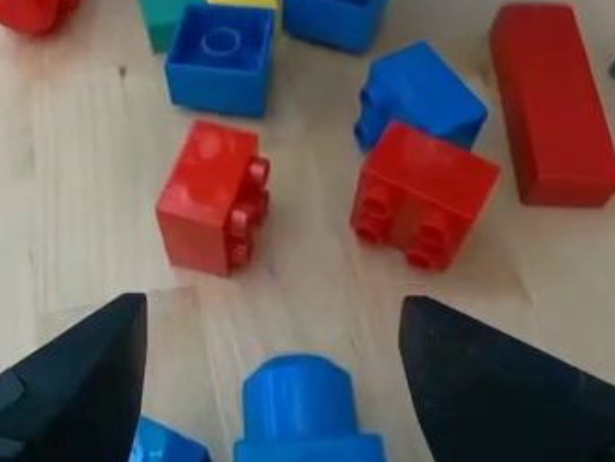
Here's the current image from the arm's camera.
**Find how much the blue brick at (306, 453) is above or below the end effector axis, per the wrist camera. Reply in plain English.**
To bring the jaws onto the blue brick at (306, 453) vertically in the wrist view, the gripper should travel 3.1 cm down.

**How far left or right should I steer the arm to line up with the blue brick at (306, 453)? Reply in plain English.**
The left-right offset of the blue brick at (306, 453) with respect to the end effector is 0.7 cm right.

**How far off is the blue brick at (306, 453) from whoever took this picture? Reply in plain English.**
The scene depth at the blue brick at (306, 453) is 12.3 cm.

